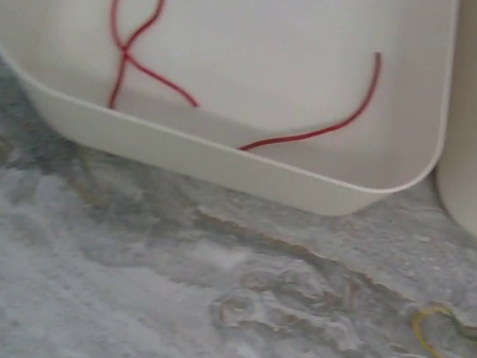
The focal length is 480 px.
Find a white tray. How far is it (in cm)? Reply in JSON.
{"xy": [273, 33], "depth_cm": 36.1}
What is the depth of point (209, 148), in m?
0.250
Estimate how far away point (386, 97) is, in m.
0.376
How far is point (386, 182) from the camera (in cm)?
32.9
